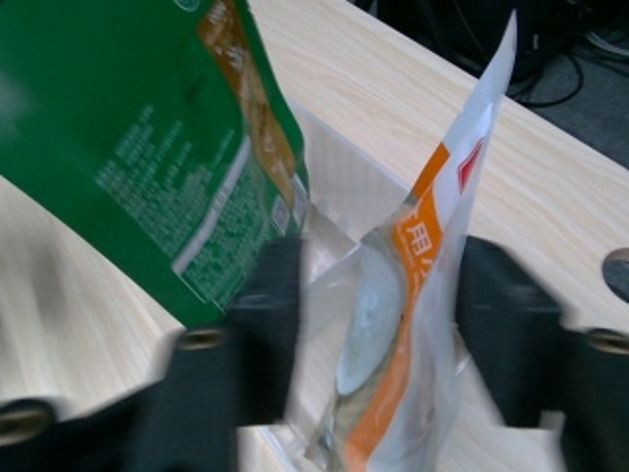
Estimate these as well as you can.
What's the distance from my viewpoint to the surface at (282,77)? Around 46.7cm
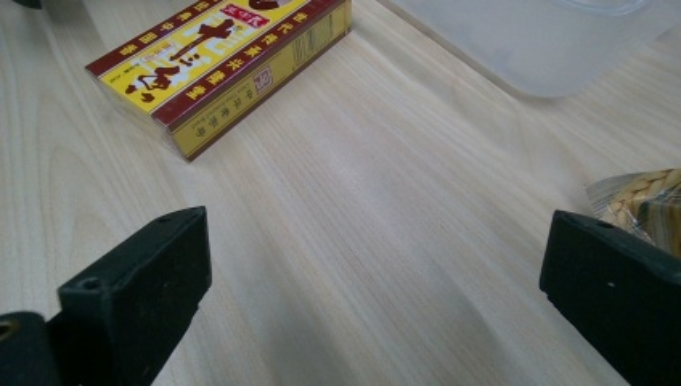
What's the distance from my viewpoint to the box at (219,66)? Around 15.2cm
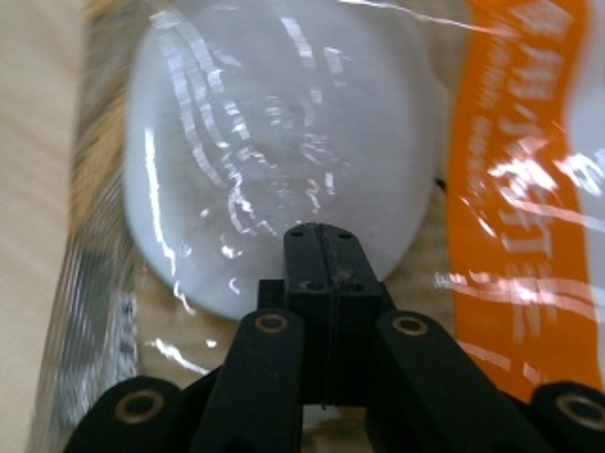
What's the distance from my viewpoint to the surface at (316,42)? Around 13.4cm
